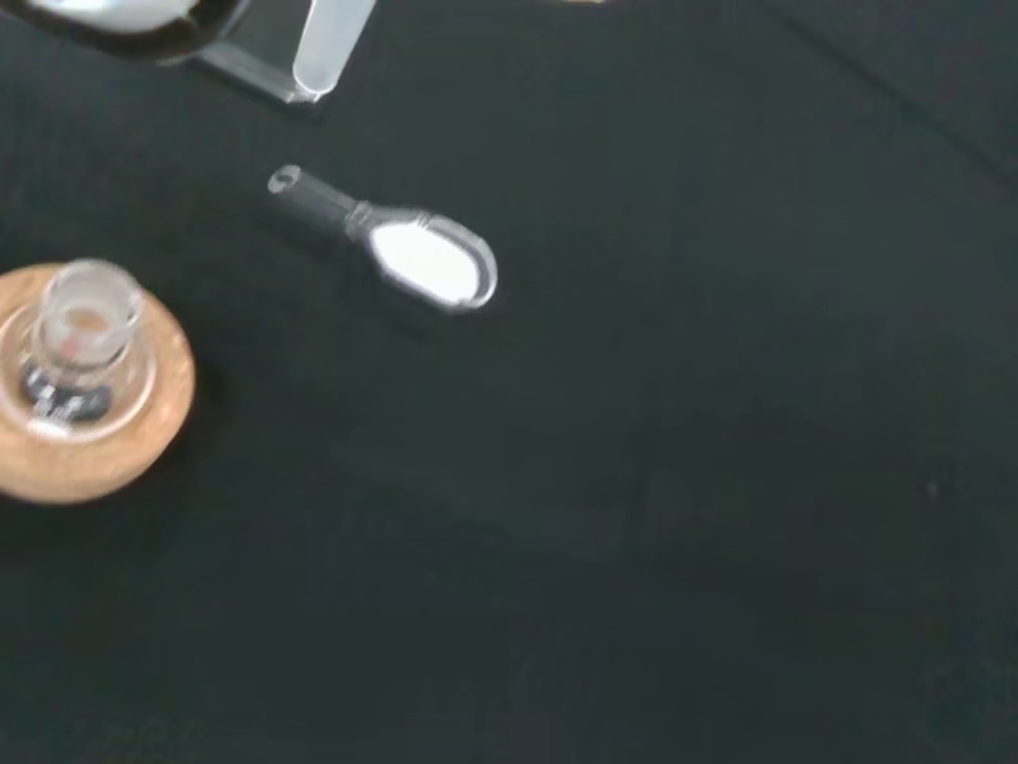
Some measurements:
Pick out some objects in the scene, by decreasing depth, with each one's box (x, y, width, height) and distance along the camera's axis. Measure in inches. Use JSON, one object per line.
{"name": "white plastic spatula", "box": [269, 166, 229, 146], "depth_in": 17.4}
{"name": "round cork stand", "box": [0, 264, 194, 241], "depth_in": 12.3}
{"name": "glass flask", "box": [0, 259, 157, 183], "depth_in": 11.7}

